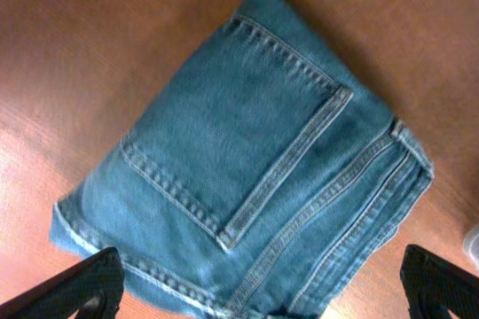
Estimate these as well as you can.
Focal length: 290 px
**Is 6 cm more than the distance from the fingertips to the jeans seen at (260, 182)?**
No

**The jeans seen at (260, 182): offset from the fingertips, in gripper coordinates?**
Left 0.2 cm / down 3.6 cm / forward 11.3 cm

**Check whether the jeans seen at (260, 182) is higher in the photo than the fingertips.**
Yes

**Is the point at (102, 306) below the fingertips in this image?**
Yes

